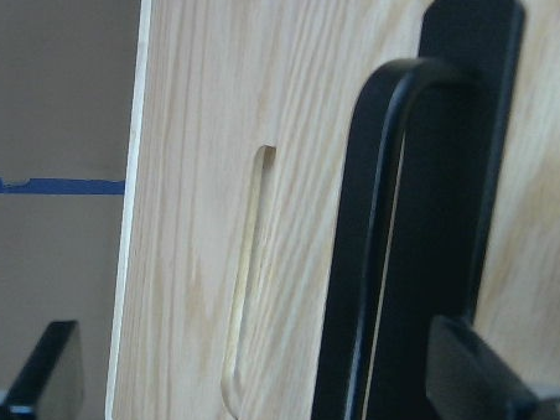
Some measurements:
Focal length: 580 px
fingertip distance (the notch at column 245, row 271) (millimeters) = 88
